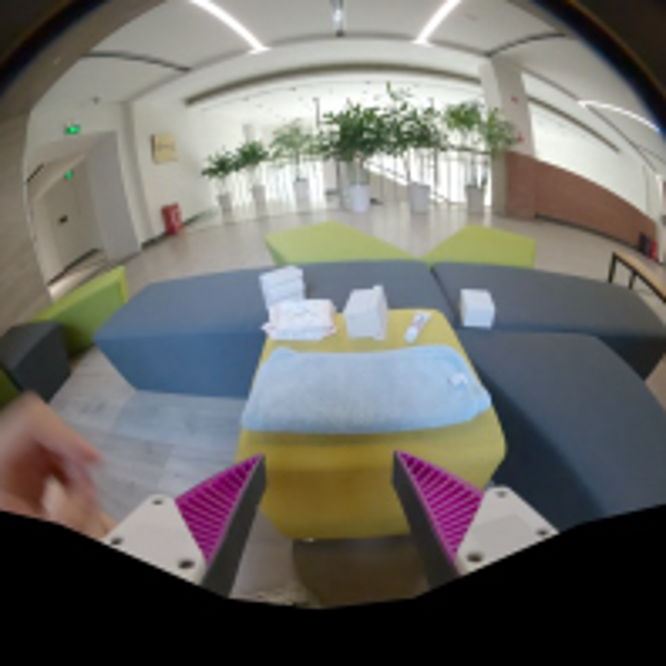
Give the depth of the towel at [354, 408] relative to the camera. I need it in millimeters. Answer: I'd estimate 430 millimeters.
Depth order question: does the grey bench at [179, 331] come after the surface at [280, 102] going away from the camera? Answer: No
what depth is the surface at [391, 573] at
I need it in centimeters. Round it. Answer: It's roughly 51 centimeters from the lens.
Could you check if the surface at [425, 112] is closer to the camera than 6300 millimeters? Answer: Yes
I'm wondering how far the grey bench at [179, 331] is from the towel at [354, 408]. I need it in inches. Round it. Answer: 26 inches or so.
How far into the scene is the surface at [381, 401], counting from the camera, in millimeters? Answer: Somewhere near 433 millimeters.
